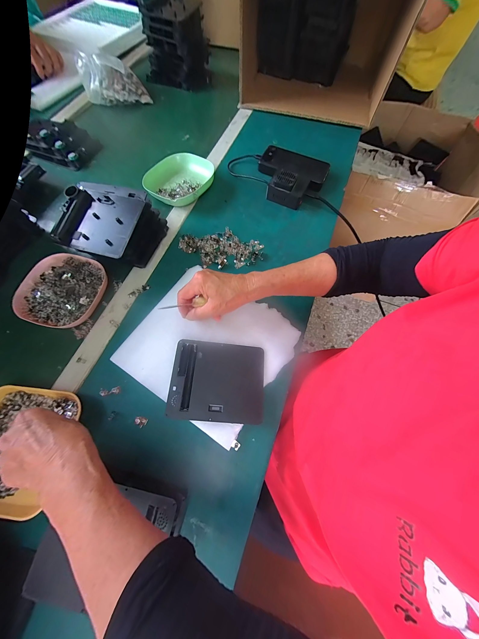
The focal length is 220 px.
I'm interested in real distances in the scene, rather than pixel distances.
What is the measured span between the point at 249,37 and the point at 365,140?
652 mm

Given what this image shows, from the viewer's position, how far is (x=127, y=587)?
5.99 inches

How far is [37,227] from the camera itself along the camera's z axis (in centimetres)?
45.2

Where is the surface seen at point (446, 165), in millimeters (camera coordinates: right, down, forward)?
(886, -658, 944)

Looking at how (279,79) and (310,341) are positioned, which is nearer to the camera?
(279,79)

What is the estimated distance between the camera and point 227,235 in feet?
1.461

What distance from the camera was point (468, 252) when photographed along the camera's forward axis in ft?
0.672

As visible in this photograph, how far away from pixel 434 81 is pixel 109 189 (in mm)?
1467

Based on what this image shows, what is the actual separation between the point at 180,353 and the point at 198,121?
2.182ft

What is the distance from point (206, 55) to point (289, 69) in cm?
24.3

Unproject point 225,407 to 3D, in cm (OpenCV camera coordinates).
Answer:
(-2.0, 12.5, 31.5)

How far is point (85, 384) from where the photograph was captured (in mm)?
340

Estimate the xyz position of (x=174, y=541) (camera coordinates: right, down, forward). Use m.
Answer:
(-0.055, 0.189, 0.188)

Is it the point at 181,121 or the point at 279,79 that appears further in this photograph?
the point at 279,79

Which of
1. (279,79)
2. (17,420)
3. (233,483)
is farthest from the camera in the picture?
(279,79)

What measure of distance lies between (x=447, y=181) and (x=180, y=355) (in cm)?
135.4

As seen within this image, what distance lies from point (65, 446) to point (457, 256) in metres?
0.426

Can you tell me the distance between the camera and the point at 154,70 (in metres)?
0.654

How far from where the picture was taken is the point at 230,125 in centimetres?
59.3

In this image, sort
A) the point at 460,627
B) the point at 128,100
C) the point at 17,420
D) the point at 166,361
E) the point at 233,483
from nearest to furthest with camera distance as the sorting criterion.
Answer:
the point at 460,627
the point at 17,420
the point at 233,483
the point at 166,361
the point at 128,100

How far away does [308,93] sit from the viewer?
677 millimetres

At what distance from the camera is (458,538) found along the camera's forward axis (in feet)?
0.446

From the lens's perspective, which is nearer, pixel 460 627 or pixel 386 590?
pixel 460 627
